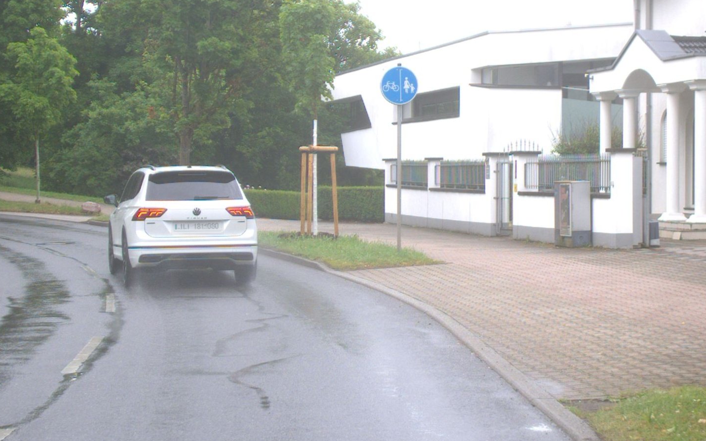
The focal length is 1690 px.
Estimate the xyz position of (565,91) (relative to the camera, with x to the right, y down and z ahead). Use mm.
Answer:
(7128, -4324, 56927)

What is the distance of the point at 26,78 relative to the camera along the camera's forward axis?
56.3m

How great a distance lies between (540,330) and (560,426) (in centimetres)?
527

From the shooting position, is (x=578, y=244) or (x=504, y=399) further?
(x=578, y=244)

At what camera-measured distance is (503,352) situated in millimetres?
13953

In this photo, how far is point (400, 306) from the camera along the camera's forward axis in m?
18.6

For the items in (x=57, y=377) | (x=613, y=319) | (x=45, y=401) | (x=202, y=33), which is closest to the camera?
(x=45, y=401)

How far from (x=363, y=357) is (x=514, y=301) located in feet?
15.3

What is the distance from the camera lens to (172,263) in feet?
72.4

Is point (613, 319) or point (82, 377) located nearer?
point (82, 377)

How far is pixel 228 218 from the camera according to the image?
72.4 ft

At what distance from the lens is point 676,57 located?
34.2m

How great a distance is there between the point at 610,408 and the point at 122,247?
1196cm

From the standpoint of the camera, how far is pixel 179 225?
72.0ft

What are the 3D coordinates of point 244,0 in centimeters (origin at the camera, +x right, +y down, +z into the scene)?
(-254, -512, 3963)

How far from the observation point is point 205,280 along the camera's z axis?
73.8ft

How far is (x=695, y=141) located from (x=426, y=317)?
22.6 meters

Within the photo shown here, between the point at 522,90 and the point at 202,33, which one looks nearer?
the point at 202,33

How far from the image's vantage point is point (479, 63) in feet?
193

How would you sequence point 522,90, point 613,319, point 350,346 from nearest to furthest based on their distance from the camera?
point 350,346
point 613,319
point 522,90

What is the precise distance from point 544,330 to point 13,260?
47.5ft

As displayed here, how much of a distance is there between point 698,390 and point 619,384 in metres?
0.96

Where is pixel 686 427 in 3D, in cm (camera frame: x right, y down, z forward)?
(185, 114, 944)
